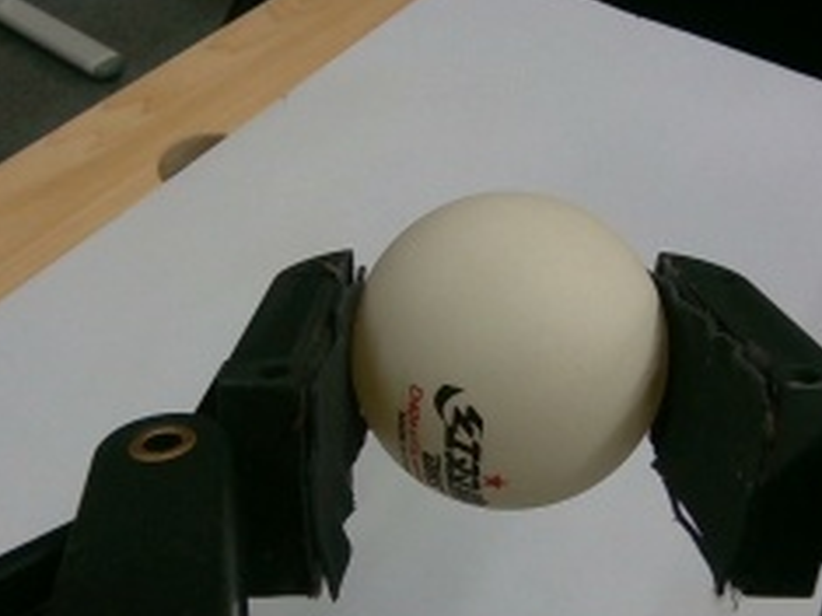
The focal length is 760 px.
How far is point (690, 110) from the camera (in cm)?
42.7
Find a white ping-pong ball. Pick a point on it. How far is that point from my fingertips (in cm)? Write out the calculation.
Where the fingertips would meet: at (498, 342), depth ≈ 11.4 cm
White ping-pong ball: at (512, 421), depth ≈ 7.9 cm
Ahead = object depth - fingertip depth = 7.9 - 11.4 = -3.5 cm
Right of the fingertips ≈ -0.1 cm
Down from the fingertips ≈ 0.6 cm
Total distance = √(ahead² + right² + down²) = √((-3.5)² + (-0.1)² + 0.6²) = 3.6 cm
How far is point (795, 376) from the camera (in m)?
0.07
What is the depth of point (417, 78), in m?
0.43
